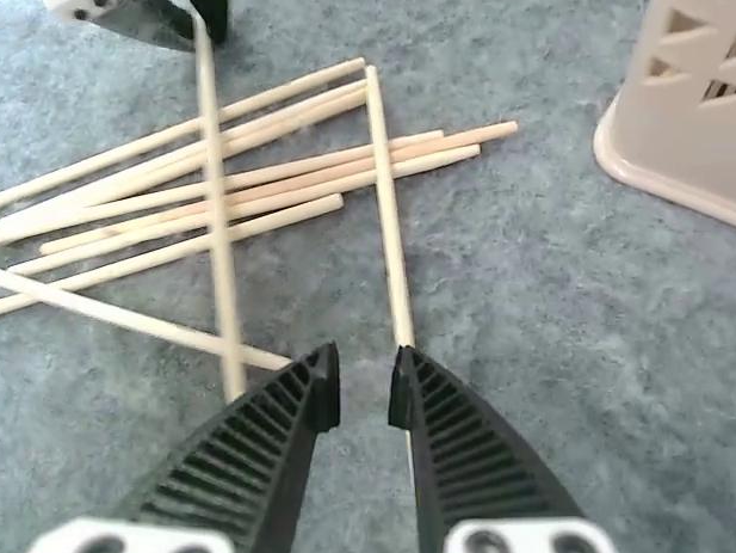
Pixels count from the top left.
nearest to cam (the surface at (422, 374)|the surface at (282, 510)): surface at (282, 510)
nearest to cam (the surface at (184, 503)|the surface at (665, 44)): surface at (184, 503)
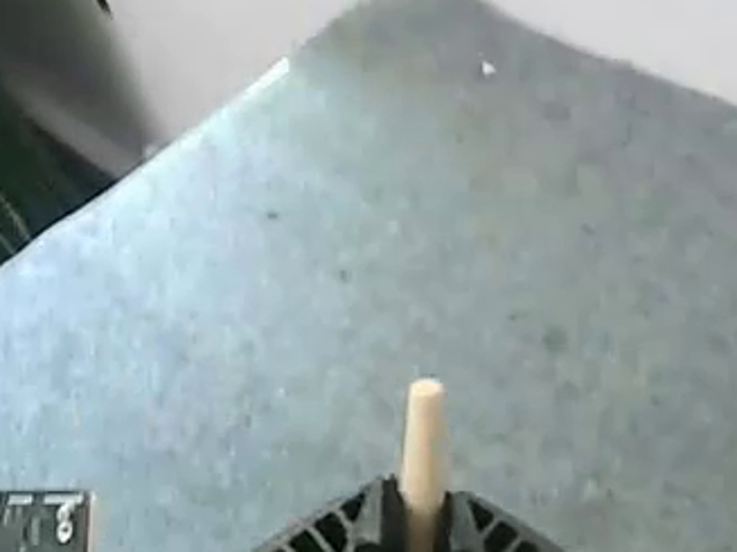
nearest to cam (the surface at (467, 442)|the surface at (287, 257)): surface at (467, 442)
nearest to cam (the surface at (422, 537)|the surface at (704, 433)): surface at (422, 537)
